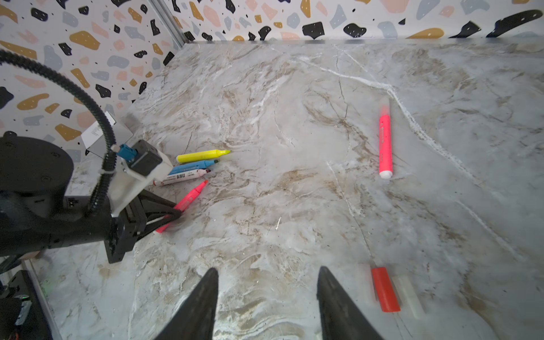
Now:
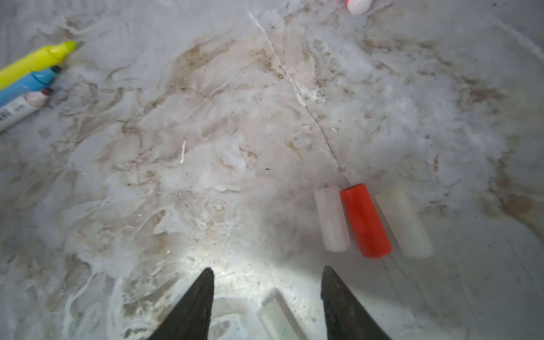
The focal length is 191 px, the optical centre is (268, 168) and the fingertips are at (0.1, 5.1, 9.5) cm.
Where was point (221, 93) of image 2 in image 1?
[306, 197]
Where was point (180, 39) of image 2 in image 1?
[287, 164]
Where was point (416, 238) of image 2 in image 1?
[415, 307]
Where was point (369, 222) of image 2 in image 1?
[387, 290]
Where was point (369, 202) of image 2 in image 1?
[387, 279]
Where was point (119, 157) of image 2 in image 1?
[238, 216]
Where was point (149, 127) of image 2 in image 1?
[260, 204]
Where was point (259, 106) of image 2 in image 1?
[326, 209]
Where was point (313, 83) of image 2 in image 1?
[358, 205]
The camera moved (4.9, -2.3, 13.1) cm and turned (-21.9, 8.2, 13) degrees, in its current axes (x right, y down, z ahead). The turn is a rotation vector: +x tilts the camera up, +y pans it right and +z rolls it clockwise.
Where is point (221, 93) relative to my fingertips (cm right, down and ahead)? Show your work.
In image 1: (306, 197)
Lens distortion: small
Without the rotation = (306, 197) rotated by (21.9, -8.2, -13) degrees = (276, 117)
Parallax in x = 276 - 221 = 55 px
Pixels from centre = 276 - 268 = 8 px
Depth = (focal length · move right - pixels from centre · move ahead) / parallax = (191 · 4.9 - 8 · 13.1) / 55 = (935.9 - 104.8) / 55 = 831.1 / 55 = 15.1 cm
Right of the camera ≈ -3.7 cm
Down from the camera ≈ -5.6 cm
Offset = (right, down, depth) - fingertips = (-3.7, -5.6, 15.1) - (0.1, 5.1, 9.5) = (-3.8, -10.7, 5.6) cm
If I closed now, would that point be between the fingertips? no
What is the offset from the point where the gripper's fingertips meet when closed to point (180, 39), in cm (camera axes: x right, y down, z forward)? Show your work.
In image 1: (287, 164)
Lens distortion: small
Without the rotation = (287, 164) rotated by (21.9, -8.2, -13) degrees = (250, 86)
Parallax in x = 250 - 180 = 70 px
Pixels from centre = 250 - 268 = -18 px
Depth = (focal length · move right - pixels from centre · move ahead) / parallax = (191 · 4.9 - (-18) · 13.1) / 70 = (935.9 - (-235.8)) / 70 = 1171.7 / 70 = 16.7 cm
Right of the camera ≈ -7.6 cm
Down from the camera ≈ -10.5 cm
Offset = (right, down, depth) - fingertips = (-7.6, -10.5, 16.7) - (0.1, 5.1, 9.5) = (-7.7, -15.6, 7.2) cm
If I closed now, would that point be between the fingertips? no
